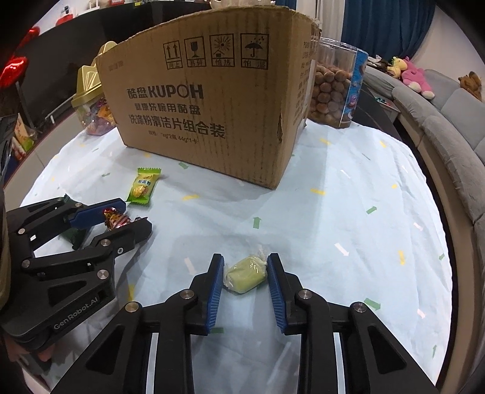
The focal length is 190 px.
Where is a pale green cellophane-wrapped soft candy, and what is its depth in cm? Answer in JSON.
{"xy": [247, 274], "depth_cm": 11.5}
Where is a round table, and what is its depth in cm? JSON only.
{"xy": [348, 194], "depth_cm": 16.8}
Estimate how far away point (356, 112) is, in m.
0.320
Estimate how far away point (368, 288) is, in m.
0.111
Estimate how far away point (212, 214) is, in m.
0.156
